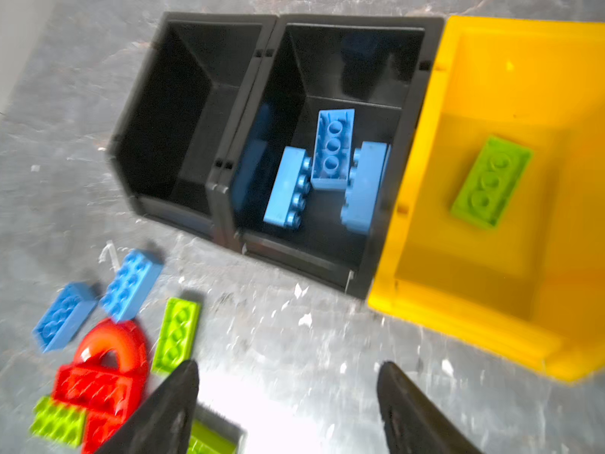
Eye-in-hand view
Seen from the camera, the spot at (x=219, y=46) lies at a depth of 24 cm.
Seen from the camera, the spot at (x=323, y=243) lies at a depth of 23 cm.
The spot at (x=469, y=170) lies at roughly 22 cm from the camera.
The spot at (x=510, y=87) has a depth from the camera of 19 cm.
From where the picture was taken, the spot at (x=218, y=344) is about 24 cm away.
